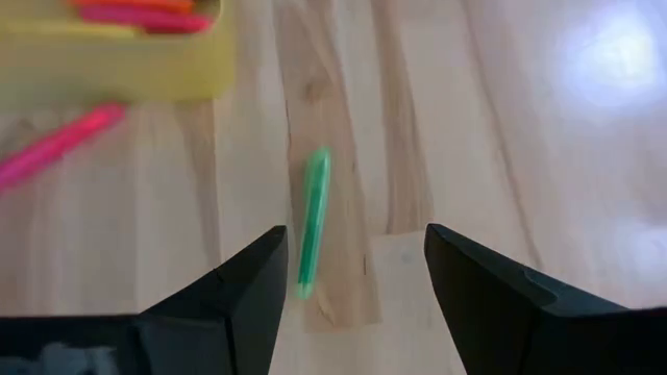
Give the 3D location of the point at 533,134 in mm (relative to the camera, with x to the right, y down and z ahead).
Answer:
(137, -35, 229)

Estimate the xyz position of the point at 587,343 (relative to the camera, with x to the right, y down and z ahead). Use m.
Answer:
(0.038, 0.024, 0.050)

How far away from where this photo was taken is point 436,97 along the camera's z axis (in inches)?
9.09

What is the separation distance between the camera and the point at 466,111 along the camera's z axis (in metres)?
0.23

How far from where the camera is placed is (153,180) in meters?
0.20

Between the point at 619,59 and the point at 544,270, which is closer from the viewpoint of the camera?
the point at 544,270

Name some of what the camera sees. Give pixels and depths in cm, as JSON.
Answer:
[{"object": "pink marker", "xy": [52, 146], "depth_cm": 19.9}, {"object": "green marker", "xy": [312, 218], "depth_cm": 20.1}]

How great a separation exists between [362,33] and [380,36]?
0.01 meters

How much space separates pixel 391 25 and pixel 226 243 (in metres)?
0.19

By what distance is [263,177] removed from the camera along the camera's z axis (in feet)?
0.68

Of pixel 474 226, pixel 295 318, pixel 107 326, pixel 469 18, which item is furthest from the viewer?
pixel 469 18

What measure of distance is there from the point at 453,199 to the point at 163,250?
0.18 m

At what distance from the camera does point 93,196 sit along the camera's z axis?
0.20 m

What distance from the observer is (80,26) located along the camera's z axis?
21.8 centimetres

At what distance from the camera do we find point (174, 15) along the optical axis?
0.728 ft

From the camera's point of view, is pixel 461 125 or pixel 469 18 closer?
pixel 461 125

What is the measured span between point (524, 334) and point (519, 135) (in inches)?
7.78

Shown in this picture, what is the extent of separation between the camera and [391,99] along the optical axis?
0.748ft
